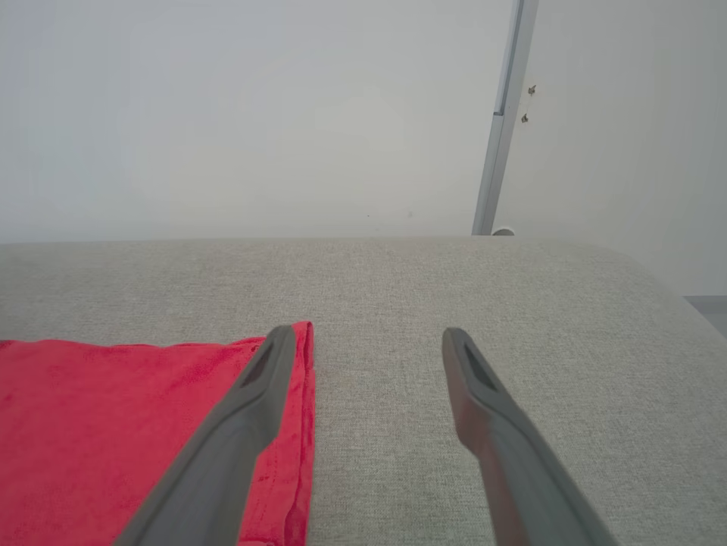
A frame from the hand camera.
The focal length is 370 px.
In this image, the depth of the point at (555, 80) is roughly 56.3 centimeters.
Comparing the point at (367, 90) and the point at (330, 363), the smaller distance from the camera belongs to the point at (330, 363).
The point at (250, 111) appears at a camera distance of 48.0 centimeters.
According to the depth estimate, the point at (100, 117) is 47.1 centimeters from the camera.
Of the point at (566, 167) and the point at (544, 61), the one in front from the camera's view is the point at (544, 61).
